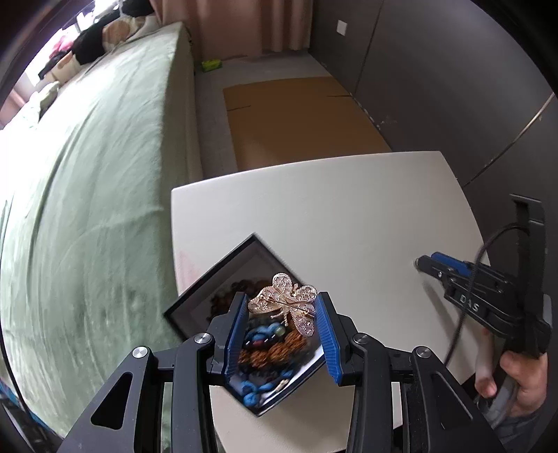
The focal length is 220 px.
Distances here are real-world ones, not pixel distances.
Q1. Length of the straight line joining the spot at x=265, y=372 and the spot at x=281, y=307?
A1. About 8.3 centimeters

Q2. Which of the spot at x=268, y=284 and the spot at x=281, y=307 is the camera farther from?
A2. The spot at x=268, y=284

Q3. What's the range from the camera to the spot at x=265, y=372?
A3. About 15.6 centimeters

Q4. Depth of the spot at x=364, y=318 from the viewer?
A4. About 20.6 centimeters

